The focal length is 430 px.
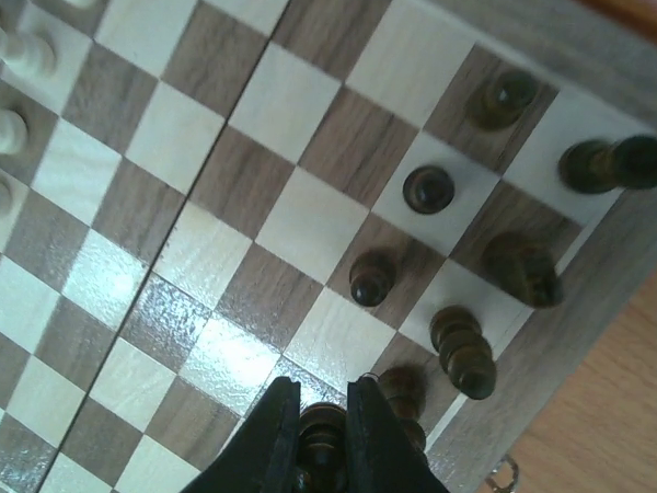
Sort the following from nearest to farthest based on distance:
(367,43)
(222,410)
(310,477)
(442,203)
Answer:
1. (310,477)
2. (442,203)
3. (367,43)
4. (222,410)

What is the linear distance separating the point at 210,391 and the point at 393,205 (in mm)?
98

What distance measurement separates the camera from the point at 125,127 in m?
0.15

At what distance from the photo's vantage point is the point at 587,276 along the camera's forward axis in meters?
0.14

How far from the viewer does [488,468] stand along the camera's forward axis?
0.15m

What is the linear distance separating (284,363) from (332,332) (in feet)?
0.07

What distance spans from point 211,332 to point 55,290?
0.07m

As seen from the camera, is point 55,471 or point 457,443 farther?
point 55,471

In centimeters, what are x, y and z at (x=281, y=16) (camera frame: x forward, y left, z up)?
(14.0, 1.5, 7.5)

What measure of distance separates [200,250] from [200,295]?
1.7 centimetres

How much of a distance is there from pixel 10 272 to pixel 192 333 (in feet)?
0.26

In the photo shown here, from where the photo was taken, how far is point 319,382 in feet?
0.51

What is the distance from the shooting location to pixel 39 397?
174mm

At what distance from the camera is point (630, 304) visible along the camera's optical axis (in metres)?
0.16

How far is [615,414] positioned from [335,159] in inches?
5.71

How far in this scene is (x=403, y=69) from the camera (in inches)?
5.40

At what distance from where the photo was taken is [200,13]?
144mm

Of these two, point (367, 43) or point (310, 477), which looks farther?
point (367, 43)

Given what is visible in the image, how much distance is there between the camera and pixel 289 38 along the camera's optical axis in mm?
141

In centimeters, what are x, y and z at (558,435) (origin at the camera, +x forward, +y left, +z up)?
(16.9, -9.1, -7.5)

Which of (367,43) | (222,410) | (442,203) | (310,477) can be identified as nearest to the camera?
(310,477)

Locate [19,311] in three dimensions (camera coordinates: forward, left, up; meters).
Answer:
(0.170, 0.126, -0.027)

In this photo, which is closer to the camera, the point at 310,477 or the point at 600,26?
the point at 310,477
